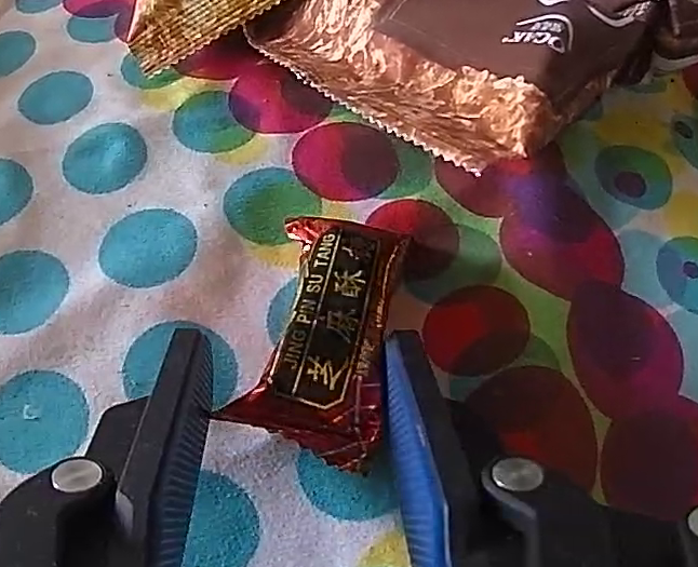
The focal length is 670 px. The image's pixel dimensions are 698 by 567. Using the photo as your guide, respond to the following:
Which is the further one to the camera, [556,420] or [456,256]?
[456,256]

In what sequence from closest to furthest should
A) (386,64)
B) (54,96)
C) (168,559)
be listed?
(168,559) < (386,64) < (54,96)

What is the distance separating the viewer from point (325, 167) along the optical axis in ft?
0.570

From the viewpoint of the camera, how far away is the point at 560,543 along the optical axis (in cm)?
7.1

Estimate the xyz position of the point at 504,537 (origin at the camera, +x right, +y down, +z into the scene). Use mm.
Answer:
(20, 32, 78)

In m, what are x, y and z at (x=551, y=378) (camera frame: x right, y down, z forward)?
(0.045, 0.022, 0.144)

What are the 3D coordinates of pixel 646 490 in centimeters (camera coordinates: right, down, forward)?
(6.4, 4.7, 12.9)

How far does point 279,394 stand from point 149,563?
0.049 meters

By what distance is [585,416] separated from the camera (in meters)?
0.139

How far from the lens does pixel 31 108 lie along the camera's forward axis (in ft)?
0.597

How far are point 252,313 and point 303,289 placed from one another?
26mm

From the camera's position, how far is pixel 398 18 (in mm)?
155

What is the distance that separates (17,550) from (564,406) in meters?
0.113

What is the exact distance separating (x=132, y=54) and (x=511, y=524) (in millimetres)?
171

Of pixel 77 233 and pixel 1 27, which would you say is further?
pixel 1 27

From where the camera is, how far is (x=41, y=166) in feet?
0.556

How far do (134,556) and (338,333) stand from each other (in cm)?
6.3

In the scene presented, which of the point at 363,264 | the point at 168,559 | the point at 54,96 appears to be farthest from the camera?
the point at 54,96

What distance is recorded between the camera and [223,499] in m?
0.126

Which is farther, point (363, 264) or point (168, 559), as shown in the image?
point (363, 264)

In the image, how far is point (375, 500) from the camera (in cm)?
12.8

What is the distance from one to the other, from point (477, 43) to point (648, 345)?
0.083 meters

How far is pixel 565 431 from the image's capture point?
0.137 meters
